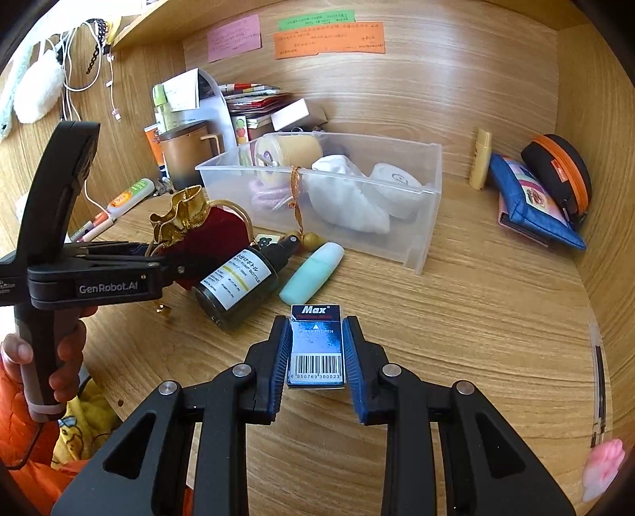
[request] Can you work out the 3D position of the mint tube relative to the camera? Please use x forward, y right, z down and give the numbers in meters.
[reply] (0.190, -0.001, 0.008)
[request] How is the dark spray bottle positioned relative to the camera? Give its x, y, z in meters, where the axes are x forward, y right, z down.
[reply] (0.151, -0.045, 0.013)
